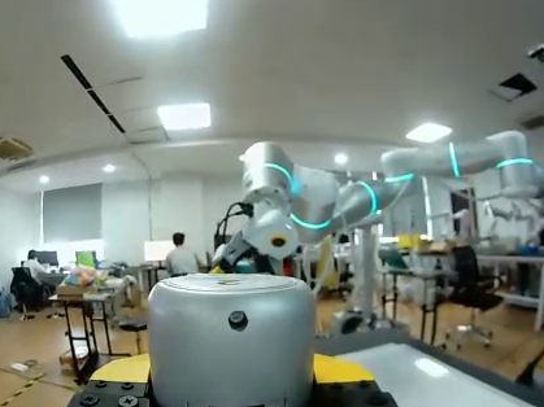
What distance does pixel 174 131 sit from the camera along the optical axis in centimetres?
357.6

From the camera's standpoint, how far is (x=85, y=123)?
8.866ft

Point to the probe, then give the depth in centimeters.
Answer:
[233,358], 6.3 centimeters

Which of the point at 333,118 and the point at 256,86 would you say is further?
the point at 333,118

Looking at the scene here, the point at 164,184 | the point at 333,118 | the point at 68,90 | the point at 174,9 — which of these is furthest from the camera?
the point at 164,184

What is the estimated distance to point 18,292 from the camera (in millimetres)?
2916

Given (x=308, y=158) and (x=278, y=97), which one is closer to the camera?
(x=278, y=97)

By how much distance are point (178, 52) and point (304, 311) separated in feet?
7.996

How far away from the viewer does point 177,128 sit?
351.5 cm

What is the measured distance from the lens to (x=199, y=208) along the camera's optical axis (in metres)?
4.883

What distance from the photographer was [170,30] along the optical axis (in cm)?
160.9

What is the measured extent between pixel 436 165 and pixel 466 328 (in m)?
2.385

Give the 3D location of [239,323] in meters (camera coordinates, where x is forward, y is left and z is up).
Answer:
(0.066, 0.008, -0.031)

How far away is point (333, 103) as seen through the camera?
3183mm

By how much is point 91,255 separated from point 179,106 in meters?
1.862

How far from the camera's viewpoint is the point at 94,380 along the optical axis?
0.061 meters

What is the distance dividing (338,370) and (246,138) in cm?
405.0

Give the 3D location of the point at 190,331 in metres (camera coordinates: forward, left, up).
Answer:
(0.064, 0.021, -0.033)
